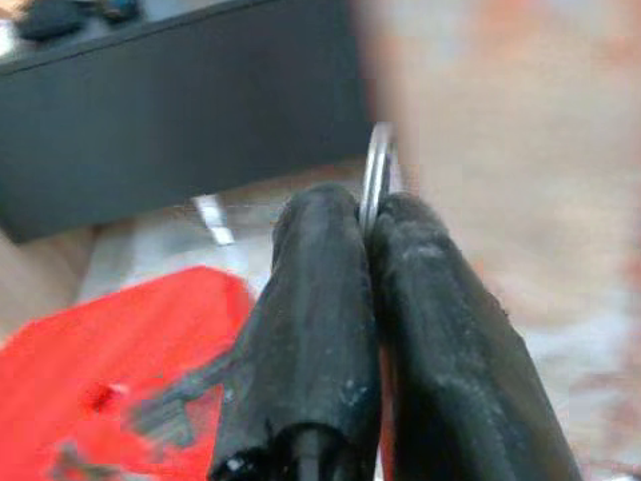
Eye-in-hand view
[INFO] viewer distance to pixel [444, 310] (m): 0.062
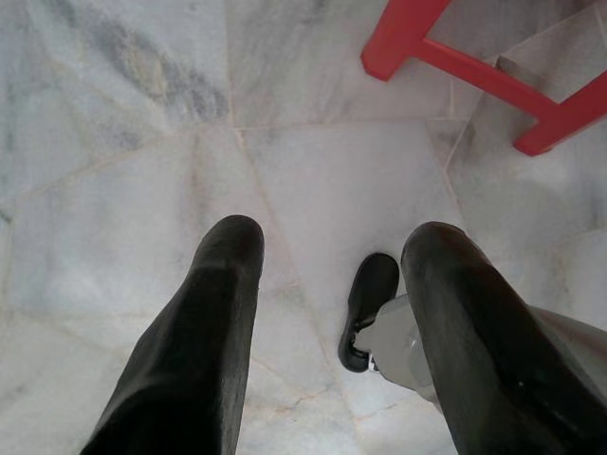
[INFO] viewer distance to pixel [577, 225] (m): 0.642
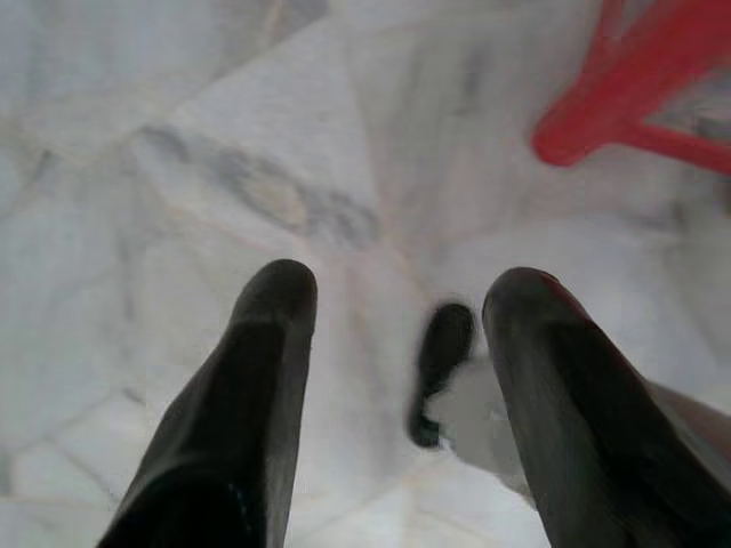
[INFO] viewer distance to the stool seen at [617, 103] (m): 0.468
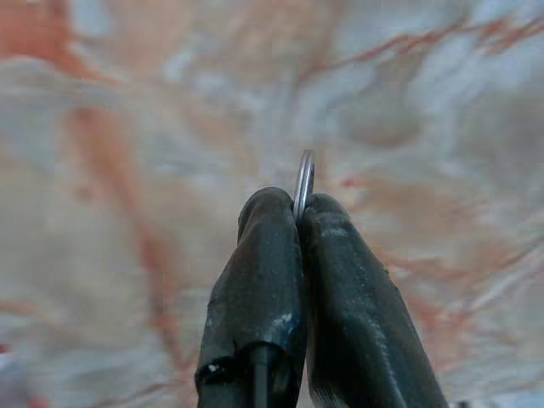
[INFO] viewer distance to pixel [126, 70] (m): 0.188
